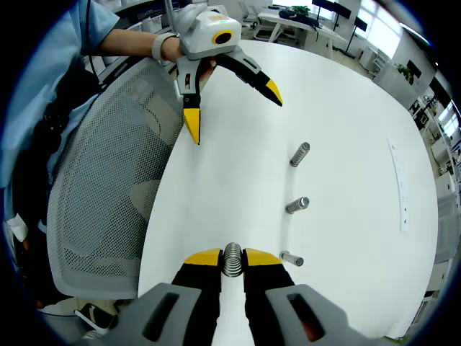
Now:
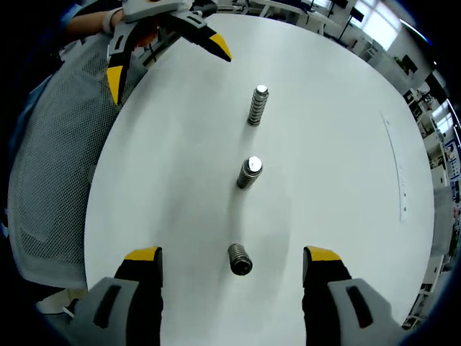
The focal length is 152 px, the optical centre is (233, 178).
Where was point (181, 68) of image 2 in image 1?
[228, 105]
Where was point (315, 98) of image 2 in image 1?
[335, 137]
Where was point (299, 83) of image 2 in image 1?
[323, 124]
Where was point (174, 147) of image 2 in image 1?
[237, 182]
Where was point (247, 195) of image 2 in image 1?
[292, 218]
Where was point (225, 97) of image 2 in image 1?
[271, 140]
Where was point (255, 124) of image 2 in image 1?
[295, 165]
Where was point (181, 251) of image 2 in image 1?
hidden
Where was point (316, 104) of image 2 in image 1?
[336, 143]
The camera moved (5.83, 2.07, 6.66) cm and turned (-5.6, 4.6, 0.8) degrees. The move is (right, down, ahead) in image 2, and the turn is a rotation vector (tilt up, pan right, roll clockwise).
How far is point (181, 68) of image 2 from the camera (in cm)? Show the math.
In image 1: (228, 105)
Lens distortion: too large to triangulate
Depth by eye ≈ 21.6 cm
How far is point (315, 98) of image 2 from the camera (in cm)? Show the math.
In image 1: (335, 137)
Lens distortion: too large to triangulate
Depth by eye ≈ 21.1 cm
